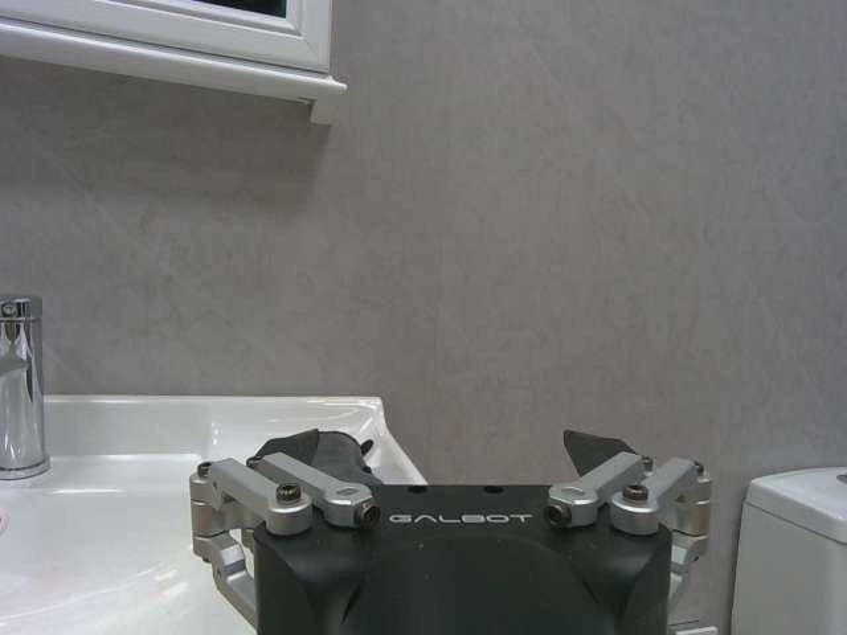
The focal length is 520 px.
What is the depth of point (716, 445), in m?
0.898
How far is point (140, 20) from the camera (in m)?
0.505
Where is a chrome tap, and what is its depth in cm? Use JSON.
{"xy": [24, 459], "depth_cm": 53.4}
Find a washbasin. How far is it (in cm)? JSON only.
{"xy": [98, 558], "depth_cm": 50.2}
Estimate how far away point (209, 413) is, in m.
0.629
